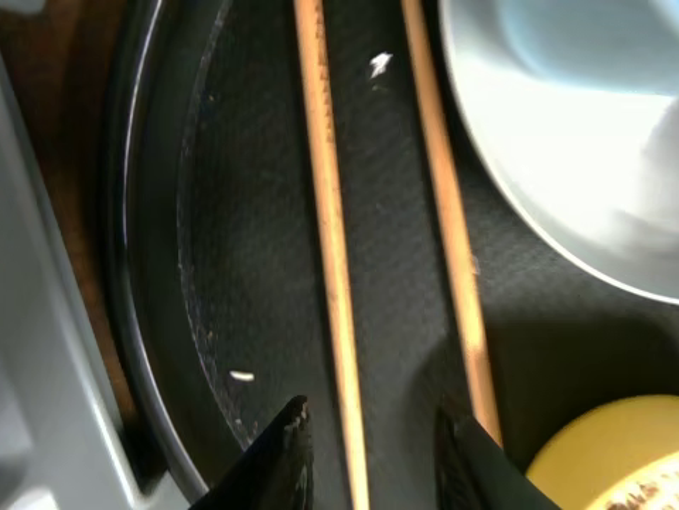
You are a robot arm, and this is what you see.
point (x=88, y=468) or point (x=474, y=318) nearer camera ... point (x=88, y=468)
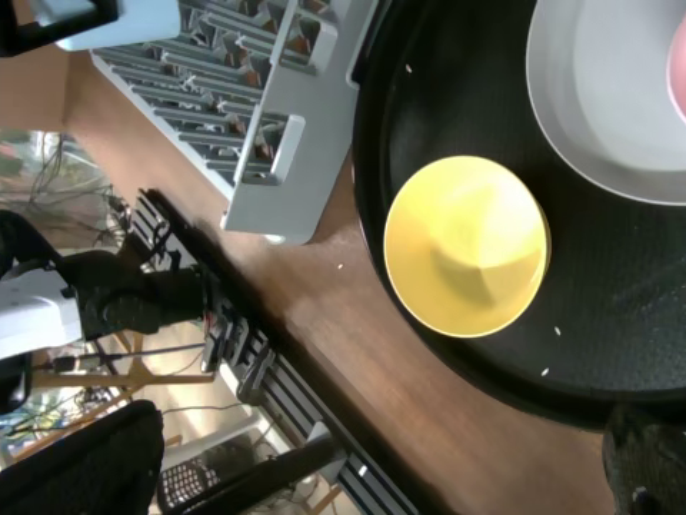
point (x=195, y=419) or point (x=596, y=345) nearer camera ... point (x=596, y=345)
